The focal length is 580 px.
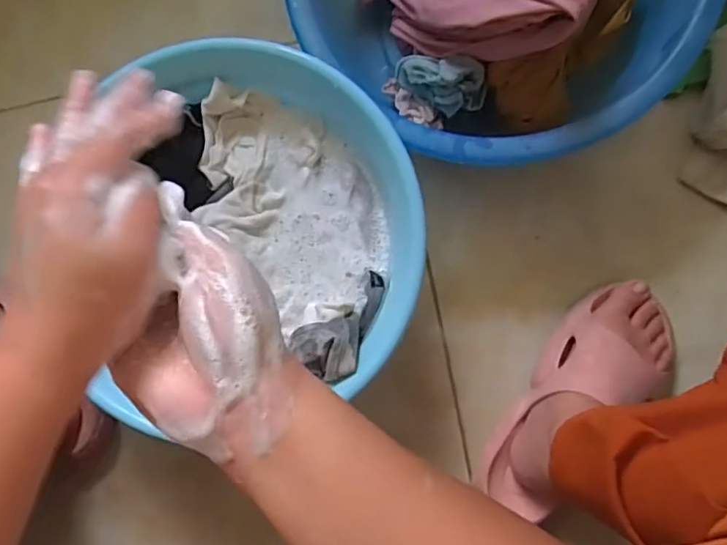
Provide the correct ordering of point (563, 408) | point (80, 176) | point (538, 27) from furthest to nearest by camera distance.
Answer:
1. point (563, 408)
2. point (538, 27)
3. point (80, 176)

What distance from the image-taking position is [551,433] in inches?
19.48

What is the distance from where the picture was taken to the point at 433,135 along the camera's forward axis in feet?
1.63

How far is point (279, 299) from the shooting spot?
1.761 ft

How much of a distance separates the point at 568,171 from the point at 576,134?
113 mm

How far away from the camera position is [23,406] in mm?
219

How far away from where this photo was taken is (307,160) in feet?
1.79

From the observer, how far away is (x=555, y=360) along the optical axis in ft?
1.83

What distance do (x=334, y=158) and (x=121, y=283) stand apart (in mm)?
337

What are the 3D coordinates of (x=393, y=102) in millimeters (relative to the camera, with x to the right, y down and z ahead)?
(30, -169, 574)

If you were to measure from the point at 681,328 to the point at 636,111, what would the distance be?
0.793 ft

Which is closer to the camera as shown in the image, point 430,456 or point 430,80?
point 430,80

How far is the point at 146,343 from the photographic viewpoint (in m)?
0.27

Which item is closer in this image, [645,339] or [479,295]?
[645,339]

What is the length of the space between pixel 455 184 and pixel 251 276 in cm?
38.4

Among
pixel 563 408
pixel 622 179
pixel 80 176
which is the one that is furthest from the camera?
pixel 622 179

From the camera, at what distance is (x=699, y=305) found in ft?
1.96

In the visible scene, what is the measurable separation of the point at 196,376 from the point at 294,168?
0.34 m

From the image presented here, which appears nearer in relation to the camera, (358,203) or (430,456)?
(358,203)

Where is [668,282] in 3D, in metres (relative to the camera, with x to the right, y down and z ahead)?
(0.308, 0.010, 0.602)

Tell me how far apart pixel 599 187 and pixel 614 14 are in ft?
0.52

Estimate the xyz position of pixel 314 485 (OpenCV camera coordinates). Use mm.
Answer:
(-20, 87, 235)

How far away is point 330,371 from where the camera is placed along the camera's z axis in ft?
1.56
